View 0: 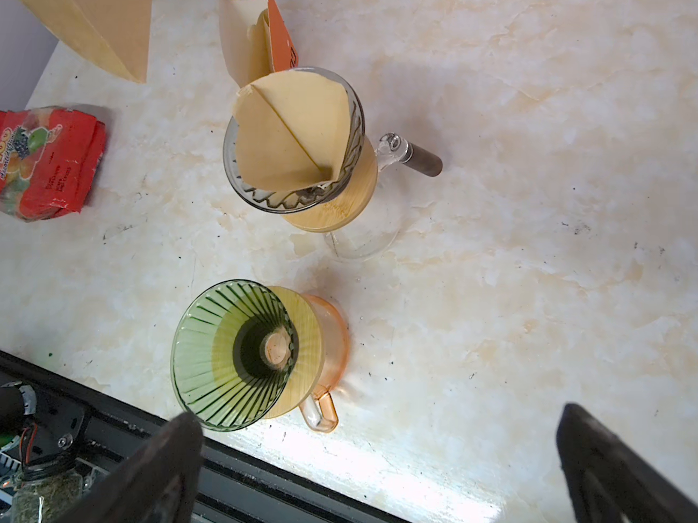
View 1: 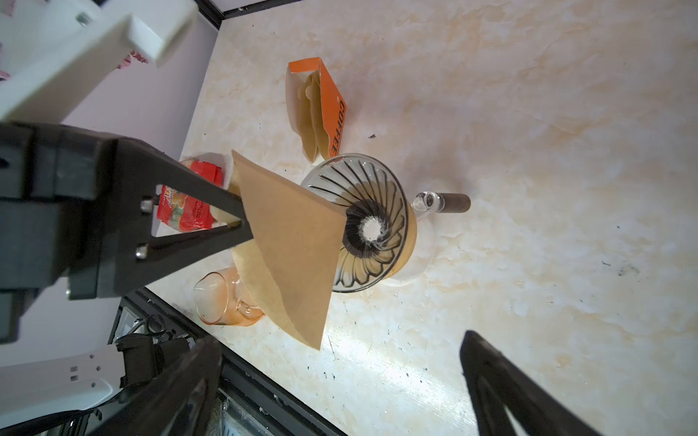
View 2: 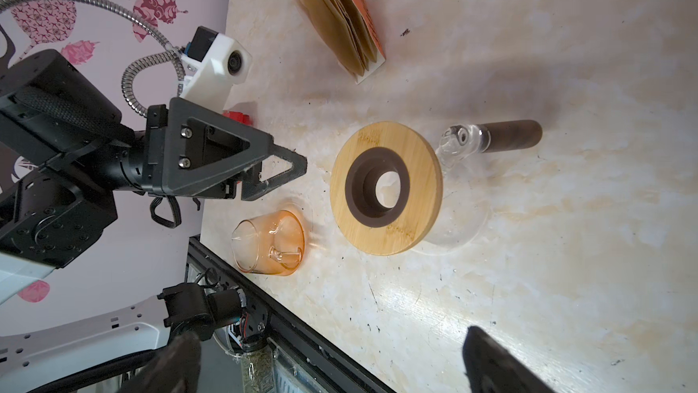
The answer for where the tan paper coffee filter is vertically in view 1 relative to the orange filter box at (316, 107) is down.
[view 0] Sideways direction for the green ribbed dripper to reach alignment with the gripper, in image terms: right.
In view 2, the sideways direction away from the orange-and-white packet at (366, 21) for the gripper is left.
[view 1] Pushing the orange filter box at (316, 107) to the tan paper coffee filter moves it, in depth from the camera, closer
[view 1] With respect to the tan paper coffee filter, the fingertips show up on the right side of the frame.
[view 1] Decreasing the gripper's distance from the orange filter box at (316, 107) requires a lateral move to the left.
